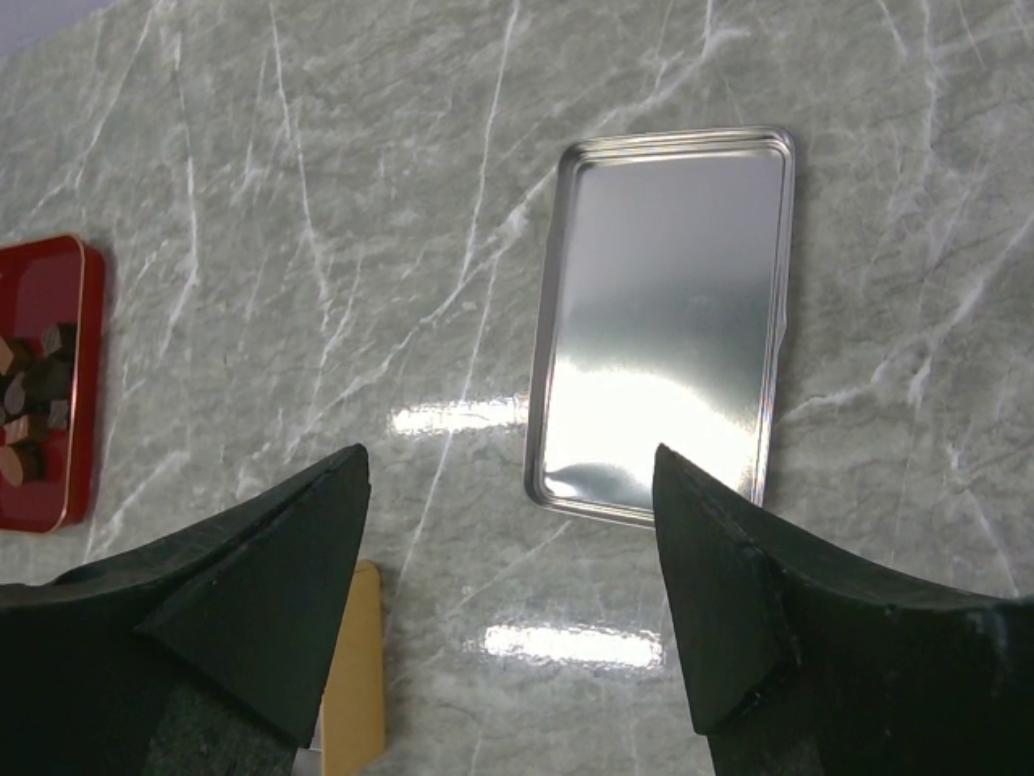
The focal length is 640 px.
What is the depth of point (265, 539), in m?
0.091
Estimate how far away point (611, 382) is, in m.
0.327
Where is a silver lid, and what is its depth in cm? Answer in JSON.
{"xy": [663, 307], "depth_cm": 32.0}
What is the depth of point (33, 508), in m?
0.518
